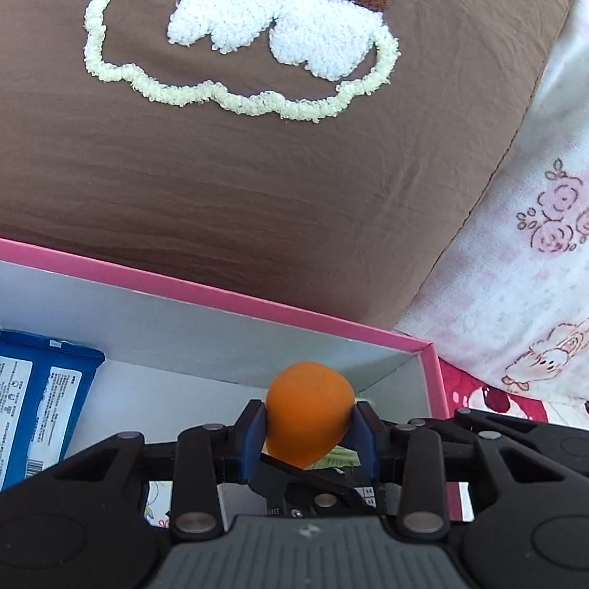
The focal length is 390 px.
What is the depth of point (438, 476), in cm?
7.4
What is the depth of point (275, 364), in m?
0.251
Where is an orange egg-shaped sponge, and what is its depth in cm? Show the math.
Position in the image: (310, 401)
Endpoints: (266, 396), (344, 432)
Span in pixels = √((344 - 266)² + (432 - 396)²) = 86 px
Real span ≈ 3.4 cm
Depth = focal length × real span / span in pixels = 390 × 3.4 / 86 = 15.4 cm
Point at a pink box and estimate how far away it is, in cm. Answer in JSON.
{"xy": [189, 352], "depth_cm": 23.6}
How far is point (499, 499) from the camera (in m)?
0.061
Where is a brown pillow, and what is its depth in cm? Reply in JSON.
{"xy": [336, 216], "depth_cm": 20.9}
